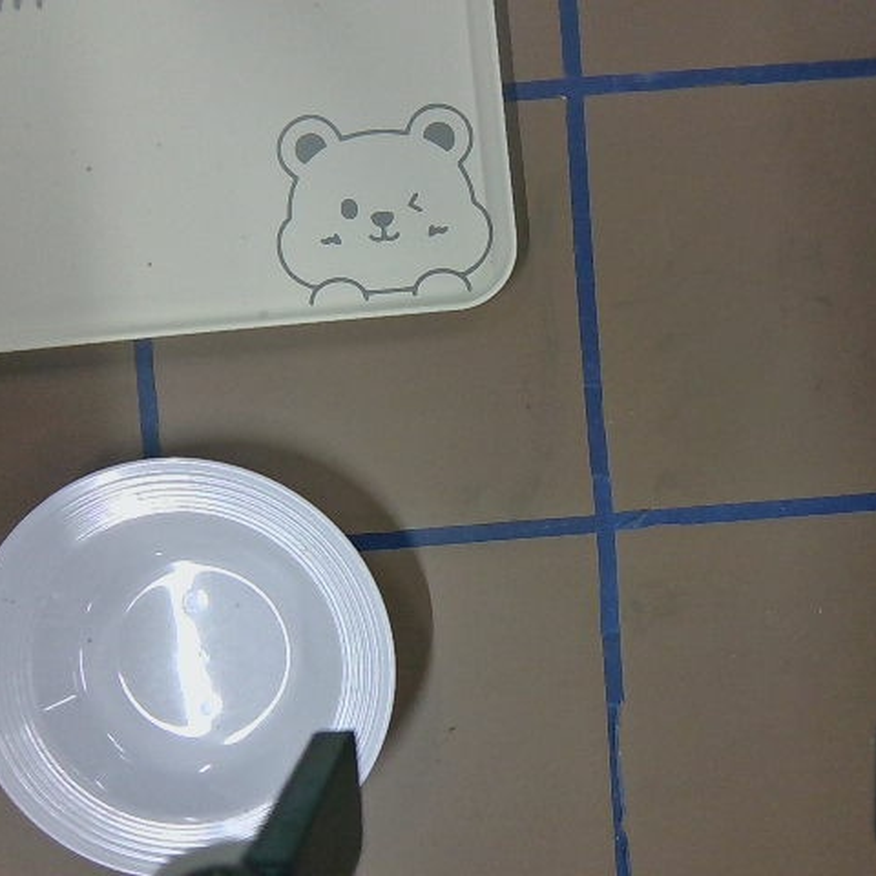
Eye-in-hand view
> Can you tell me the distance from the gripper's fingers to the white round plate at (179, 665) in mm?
382 mm
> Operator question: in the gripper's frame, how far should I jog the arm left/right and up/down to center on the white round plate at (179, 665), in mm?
left 217 mm, down 101 mm
